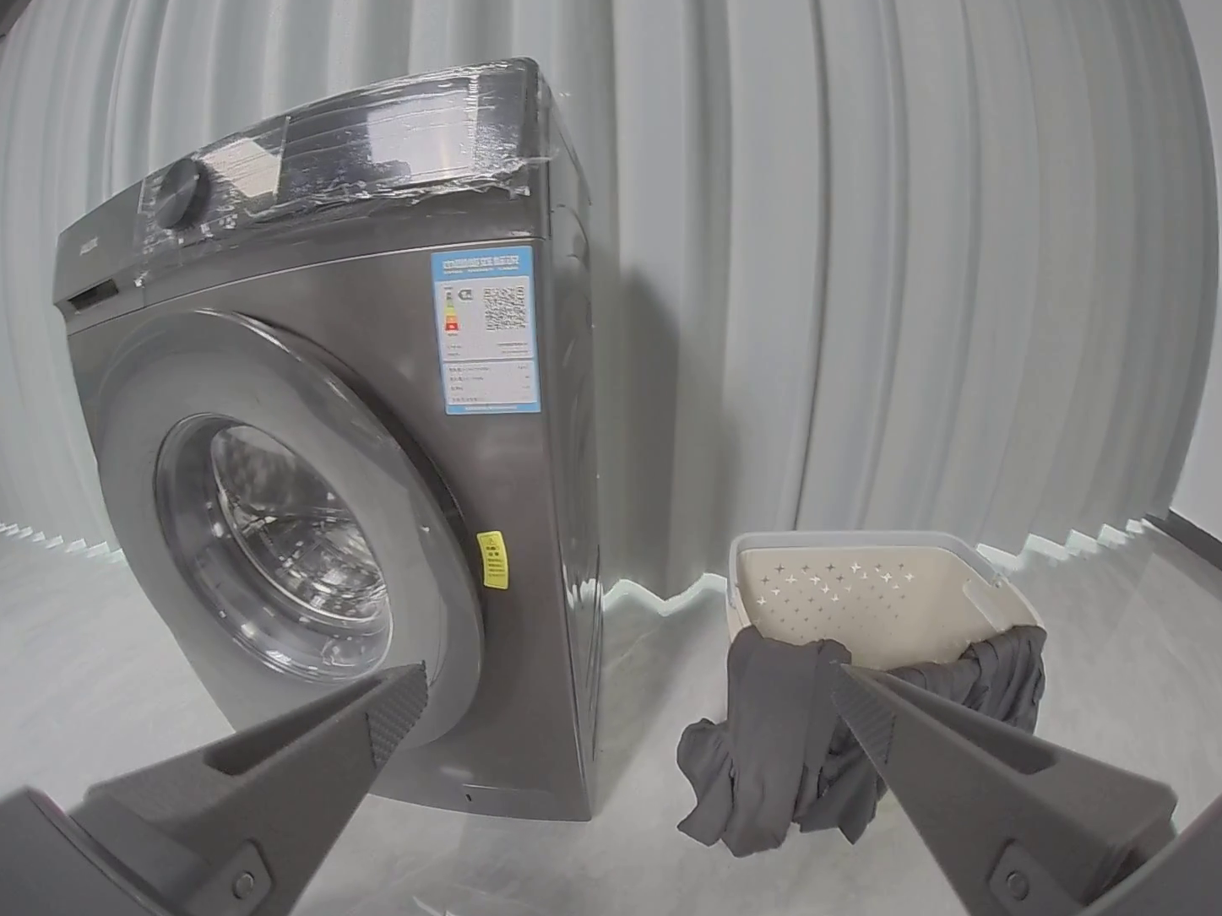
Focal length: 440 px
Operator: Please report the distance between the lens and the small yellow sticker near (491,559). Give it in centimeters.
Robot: Depth: 33.9 cm.
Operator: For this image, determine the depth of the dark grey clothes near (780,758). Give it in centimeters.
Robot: 38.3 cm or so.
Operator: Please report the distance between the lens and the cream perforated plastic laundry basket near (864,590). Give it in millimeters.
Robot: Approximately 624 mm.
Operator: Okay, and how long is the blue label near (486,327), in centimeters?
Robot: Around 10.9 cm long.
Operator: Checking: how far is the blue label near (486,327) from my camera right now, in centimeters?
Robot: Approximately 27.6 cm.
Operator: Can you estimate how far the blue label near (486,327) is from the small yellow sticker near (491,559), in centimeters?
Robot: My estimate is 18.0 cm.
